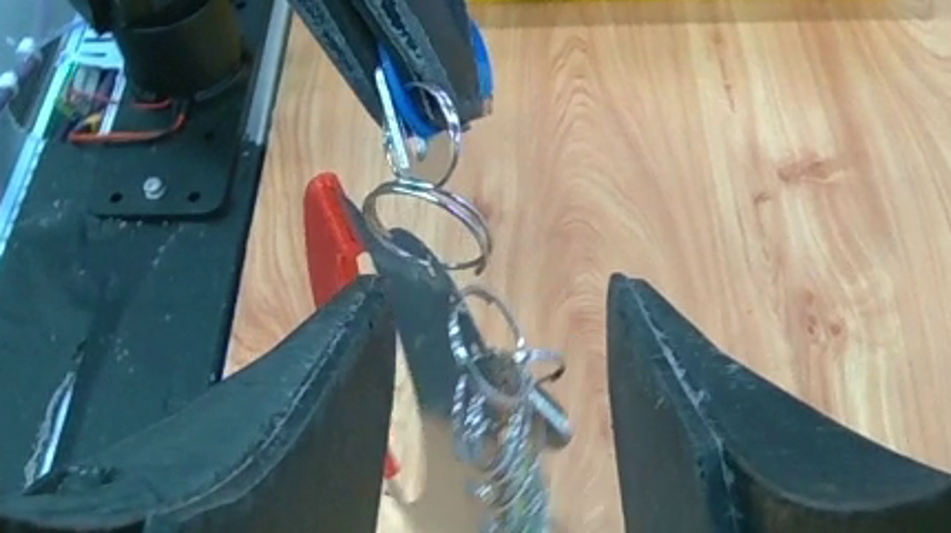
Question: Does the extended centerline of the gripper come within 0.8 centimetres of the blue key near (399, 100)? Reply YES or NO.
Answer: NO.

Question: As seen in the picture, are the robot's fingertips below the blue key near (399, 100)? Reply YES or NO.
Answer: YES.

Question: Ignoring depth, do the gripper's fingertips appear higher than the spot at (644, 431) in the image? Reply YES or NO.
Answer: YES.

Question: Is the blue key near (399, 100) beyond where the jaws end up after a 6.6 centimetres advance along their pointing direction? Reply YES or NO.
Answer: NO.

